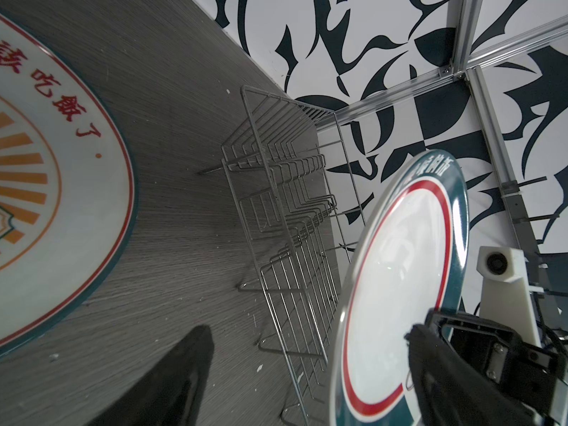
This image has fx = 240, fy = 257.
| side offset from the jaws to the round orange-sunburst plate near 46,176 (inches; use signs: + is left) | 7 |
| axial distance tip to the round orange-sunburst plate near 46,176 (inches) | 4 |
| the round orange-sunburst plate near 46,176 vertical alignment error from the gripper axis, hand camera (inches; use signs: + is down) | -1 |
